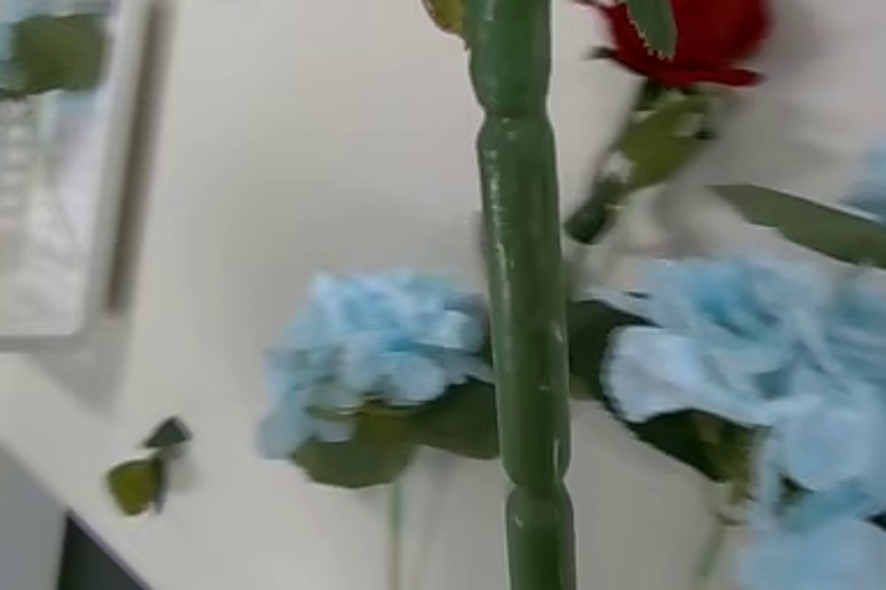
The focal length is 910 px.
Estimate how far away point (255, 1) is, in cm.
72.7
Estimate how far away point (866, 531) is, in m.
0.303
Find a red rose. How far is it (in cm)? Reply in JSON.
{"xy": [718, 3], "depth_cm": 38.1}
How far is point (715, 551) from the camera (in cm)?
41.9
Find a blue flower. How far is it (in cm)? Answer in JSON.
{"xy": [399, 338], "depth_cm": 48.4}
